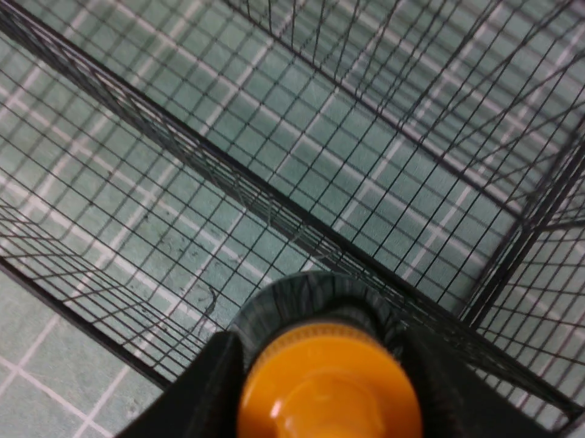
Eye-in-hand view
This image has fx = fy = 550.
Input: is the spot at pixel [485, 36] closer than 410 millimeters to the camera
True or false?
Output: True.
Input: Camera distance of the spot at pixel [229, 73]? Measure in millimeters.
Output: 322 millimeters.
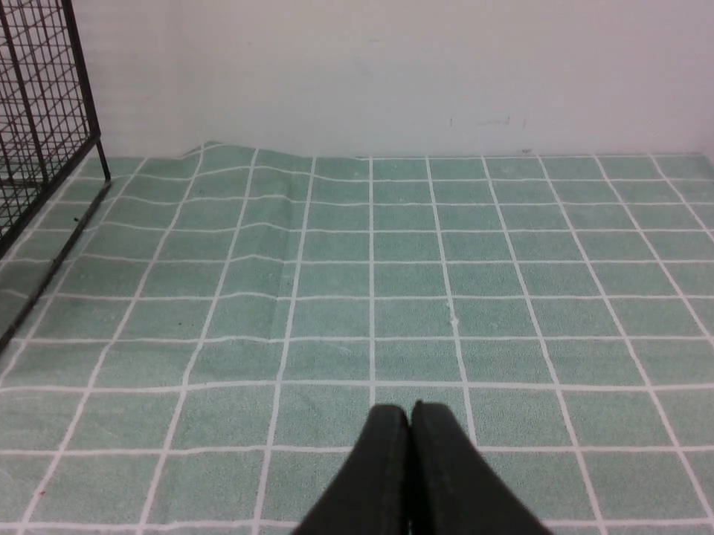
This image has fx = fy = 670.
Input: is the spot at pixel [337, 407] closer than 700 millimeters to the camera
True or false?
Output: True.
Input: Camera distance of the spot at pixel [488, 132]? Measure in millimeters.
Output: 592 millimeters.
